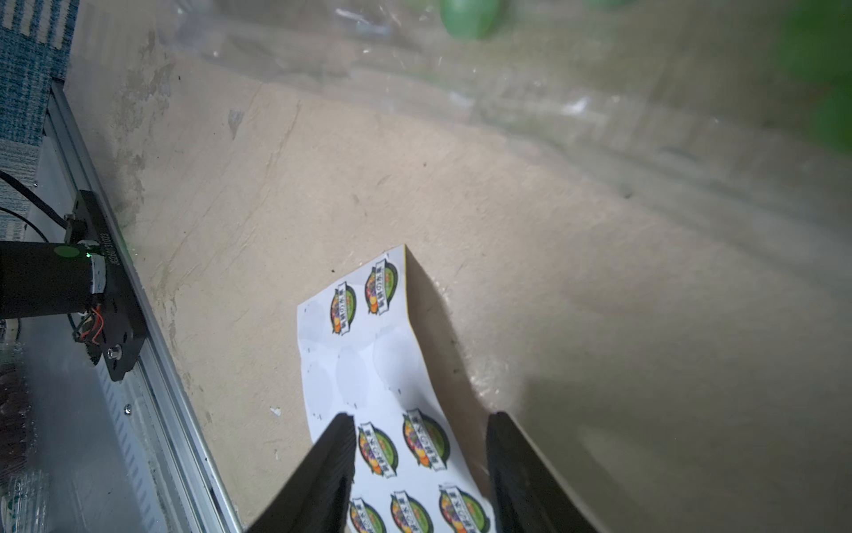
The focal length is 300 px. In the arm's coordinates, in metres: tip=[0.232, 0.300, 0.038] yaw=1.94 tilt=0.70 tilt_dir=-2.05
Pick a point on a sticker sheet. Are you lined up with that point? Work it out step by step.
Sticker sheet: at (415, 493)
Going straight down, the gripper lands at: (455, 404)
Offset right in the image ≈ -0.016 m
Offset up in the image ≈ -0.035 m
Image right, in the arm's axes = (cos(yaw), sin(yaw)) = (cos(1.94), sin(1.94)) = (-0.361, 0.933)
Image up, in the arm's axes = (-sin(yaw), cos(yaw)) = (-0.933, -0.361)
Move = offset right · image right + offset up · image up = -0.016 · (-0.361, 0.933) + (-0.035) · (-0.933, -0.361) = (0.038, -0.002) m
Goal = tip + move = (0.232, 0.300) + (0.038, -0.002) = (0.270, 0.298) m
Length of the move = √(0.038² + (-0.002)²) = 0.038 m
Lined up (within 0.02 m)? 0.038 ≥ 0.02, so no
